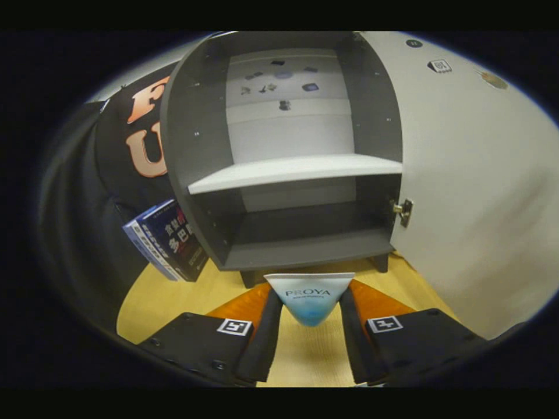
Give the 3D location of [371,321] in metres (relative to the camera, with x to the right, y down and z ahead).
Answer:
(0.040, 0.061, 0.064)

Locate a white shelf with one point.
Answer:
[293,170]

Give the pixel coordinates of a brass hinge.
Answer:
[403, 210]

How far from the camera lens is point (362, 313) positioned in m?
0.079

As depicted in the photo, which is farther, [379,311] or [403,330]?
[379,311]

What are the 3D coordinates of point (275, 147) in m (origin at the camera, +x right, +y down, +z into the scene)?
(-0.012, -0.143, 0.360)

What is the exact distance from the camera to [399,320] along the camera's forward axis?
0.193 feet

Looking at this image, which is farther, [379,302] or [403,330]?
[379,302]

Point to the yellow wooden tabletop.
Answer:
(166, 297)

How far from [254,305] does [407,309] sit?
0.093m

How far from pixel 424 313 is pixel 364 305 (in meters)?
0.038

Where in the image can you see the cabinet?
[197, 174]

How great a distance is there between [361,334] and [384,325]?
0.012 meters

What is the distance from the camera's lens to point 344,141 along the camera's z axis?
348 mm

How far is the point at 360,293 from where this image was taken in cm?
10.6

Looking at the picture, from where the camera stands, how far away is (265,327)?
76mm

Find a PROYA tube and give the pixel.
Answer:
(310, 299)

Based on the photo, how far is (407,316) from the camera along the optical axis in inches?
2.34

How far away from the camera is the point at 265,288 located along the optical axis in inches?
5.13

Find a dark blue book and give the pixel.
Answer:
(168, 240)

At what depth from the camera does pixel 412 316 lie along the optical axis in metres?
0.058

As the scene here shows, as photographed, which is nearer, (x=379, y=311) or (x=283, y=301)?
(x=379, y=311)
